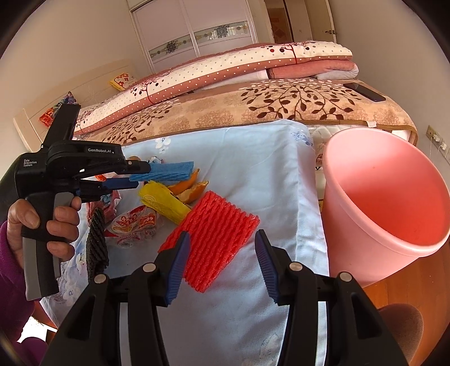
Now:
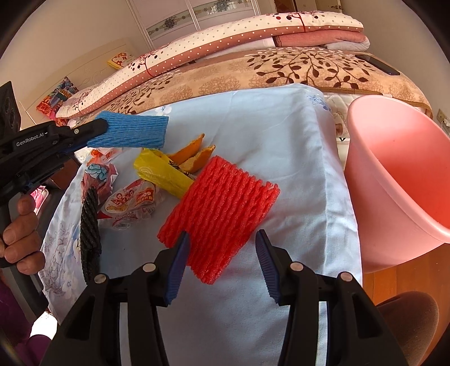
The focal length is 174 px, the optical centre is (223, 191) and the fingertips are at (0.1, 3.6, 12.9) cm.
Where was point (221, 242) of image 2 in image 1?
[212, 259]
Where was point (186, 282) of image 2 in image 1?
[183, 289]
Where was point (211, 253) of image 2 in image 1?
[203, 267]
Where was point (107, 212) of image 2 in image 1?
[113, 231]
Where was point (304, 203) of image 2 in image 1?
[279, 229]
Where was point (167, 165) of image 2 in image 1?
[168, 195]
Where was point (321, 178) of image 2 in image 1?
[294, 209]
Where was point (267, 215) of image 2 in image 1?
[248, 240]
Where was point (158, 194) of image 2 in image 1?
[158, 219]
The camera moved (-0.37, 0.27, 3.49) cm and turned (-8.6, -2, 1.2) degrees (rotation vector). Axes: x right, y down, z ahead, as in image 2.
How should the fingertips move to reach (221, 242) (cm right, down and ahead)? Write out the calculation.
Match in image 1: (212, 259)
Lens distortion: too large to triangulate
Depth: about 11.9 cm
Right of the camera = (x - centre x) * depth / focal length = (221 - 223) * 11.9 / 174 = -0.1 cm
Down from the camera = (y - centre y) * depth / focal length = (242 - 191) * 11.9 / 174 = 3.5 cm
Offset = (right, down, depth) - fingertips = (-0.1, 3.5, 11.9) - (0.1, 3.6, 12.9) = (-0.2, -0.1, -1.0) cm
Between the fingers? yes
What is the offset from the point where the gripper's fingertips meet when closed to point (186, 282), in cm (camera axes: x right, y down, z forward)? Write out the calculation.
Match in image 1: (183, 289)
Lens distortion: too large to triangulate
Depth: about 12.4 cm
Right of the camera: about -3.0 cm
Down from the camera: about 7.3 cm
Offset = (right, down, depth) - fingertips = (-3.0, 7.3, 12.4) - (0.1, 3.6, 12.9) = (-3.1, 3.7, -0.5) cm
Between the fingers? no
